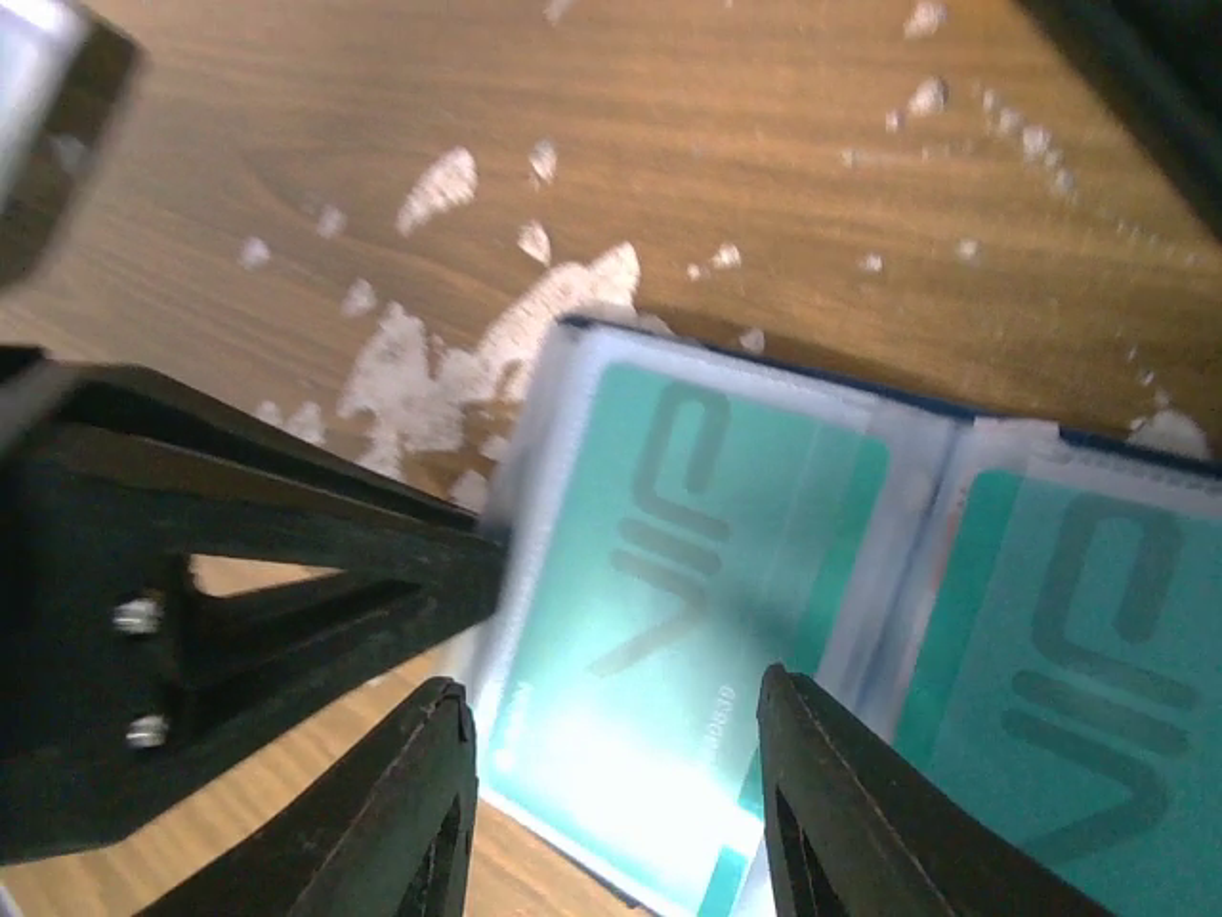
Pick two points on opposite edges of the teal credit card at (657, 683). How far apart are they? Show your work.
Real span ~ 8.6 cm
Endpoints: (598, 863), (752, 401)
Apparent span = sqrt((752 - 598)**2 + (863 - 401)**2) = 487 px
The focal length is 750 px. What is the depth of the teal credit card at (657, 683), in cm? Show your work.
Depth = focal length * real span / apparent span = 750 * 8.6 / 487 = 13.2 cm
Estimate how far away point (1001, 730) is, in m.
0.105
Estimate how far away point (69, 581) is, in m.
0.104
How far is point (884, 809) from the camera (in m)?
0.062
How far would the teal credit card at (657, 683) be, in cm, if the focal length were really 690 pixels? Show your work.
Depth = focal length * real span / apparent span = 690 * 8.6 / 487 = 12.2 cm
